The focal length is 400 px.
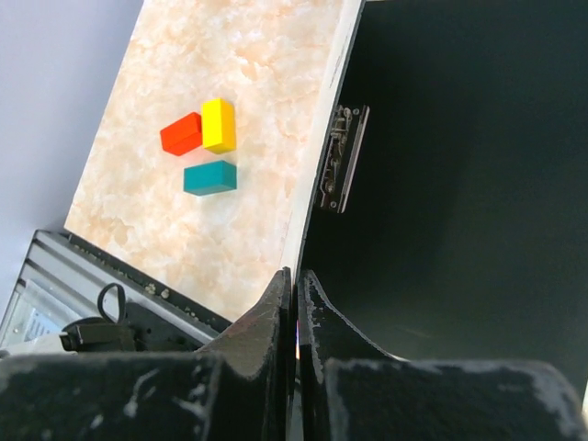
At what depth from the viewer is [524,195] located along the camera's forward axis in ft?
0.95

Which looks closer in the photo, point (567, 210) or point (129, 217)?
point (567, 210)

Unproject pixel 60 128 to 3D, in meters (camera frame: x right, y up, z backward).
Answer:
(-0.308, 0.121, -0.529)

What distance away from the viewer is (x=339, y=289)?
34.5 cm

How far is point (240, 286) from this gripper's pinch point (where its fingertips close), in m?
0.25

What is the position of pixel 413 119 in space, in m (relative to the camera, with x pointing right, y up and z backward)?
(0.103, 0.086, -0.339)

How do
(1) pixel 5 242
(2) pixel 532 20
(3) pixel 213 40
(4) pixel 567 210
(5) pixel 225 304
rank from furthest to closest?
(1) pixel 5 242, (3) pixel 213 40, (5) pixel 225 304, (2) pixel 532 20, (4) pixel 567 210

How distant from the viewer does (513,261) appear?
0.29 m

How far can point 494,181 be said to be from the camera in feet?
0.99

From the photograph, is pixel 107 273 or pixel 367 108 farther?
pixel 107 273

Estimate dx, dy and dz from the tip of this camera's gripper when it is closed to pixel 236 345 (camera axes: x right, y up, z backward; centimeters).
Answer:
(-1.2, -0.3, 7.0)

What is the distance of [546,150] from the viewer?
288 millimetres

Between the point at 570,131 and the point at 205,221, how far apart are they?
336mm

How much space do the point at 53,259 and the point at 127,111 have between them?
219 mm

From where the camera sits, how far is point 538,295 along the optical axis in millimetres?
276

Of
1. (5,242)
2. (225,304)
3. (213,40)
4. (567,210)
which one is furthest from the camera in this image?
(5,242)

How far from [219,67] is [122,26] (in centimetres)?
19.5

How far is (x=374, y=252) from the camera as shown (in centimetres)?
33.7

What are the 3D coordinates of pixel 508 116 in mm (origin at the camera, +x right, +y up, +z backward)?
(168, 82, -304)

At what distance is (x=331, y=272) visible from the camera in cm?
35.1

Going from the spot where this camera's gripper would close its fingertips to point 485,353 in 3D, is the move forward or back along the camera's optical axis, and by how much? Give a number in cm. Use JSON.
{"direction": "forward", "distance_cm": 13.7}

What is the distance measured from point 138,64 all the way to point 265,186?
26.7 centimetres

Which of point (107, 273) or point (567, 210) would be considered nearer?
point (567, 210)

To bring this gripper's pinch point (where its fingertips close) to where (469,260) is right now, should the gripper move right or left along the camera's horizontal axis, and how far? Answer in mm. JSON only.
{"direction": "right", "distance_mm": 135}

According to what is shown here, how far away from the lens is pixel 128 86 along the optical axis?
0.52 m

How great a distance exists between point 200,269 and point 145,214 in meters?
0.11

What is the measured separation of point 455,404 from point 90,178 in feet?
1.87
